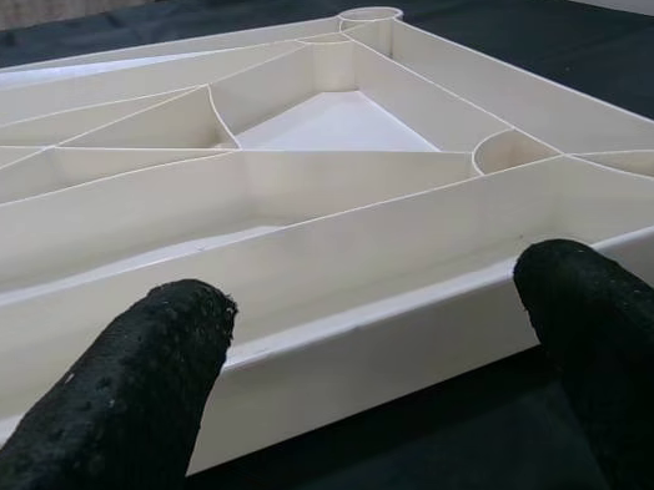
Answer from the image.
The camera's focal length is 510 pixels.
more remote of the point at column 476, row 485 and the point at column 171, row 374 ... point at column 476, row 485
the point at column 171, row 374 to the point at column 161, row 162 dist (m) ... 0.17
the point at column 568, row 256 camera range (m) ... 0.09
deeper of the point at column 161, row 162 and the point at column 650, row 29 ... point at column 650, row 29
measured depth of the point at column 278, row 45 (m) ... 0.34
